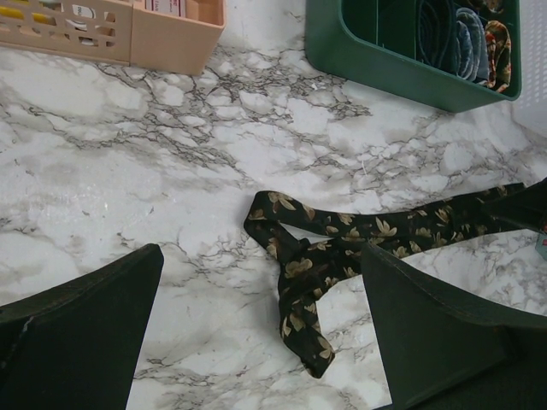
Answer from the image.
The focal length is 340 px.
The sideways correction needed to align the end effector with the peach perforated desk organizer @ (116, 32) is 123 millimetres left.
The sideways correction needed to align the end effector with the green tray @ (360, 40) is 92 millimetres right.
The along-axis distance from the fingertips to the green tray works out to 266 millimetres.
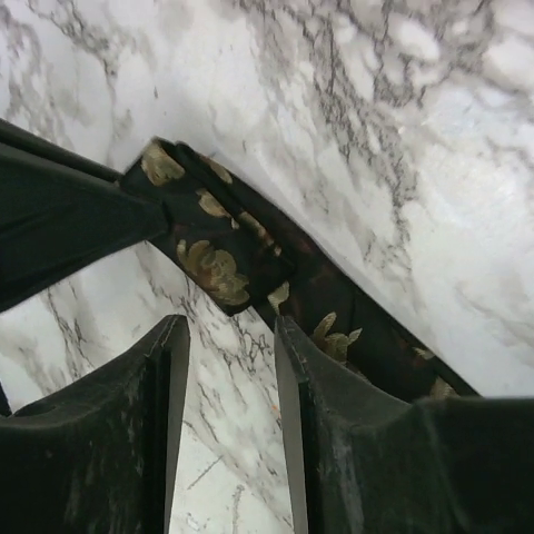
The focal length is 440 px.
The sideways correction needed to align the end effector with the fabric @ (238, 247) is 3 millimetres right.
The along-axis distance from the fingertips to the fabric works out to 37 millimetres.
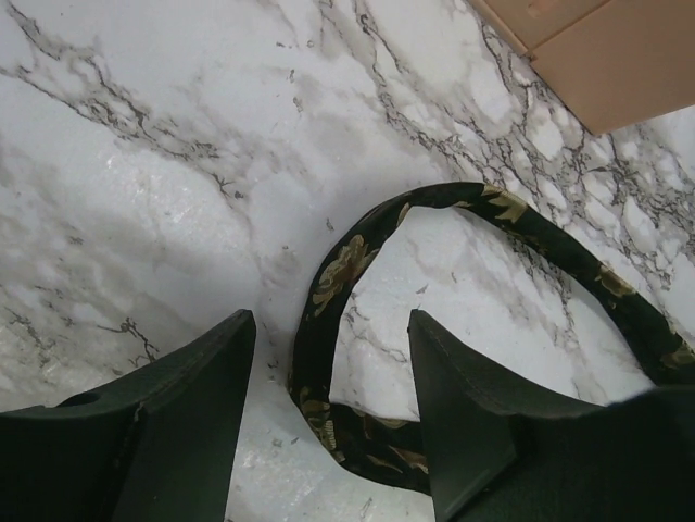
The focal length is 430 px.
The sideways correction needed to align the end effector with the fabric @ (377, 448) is 17 millimetres right.
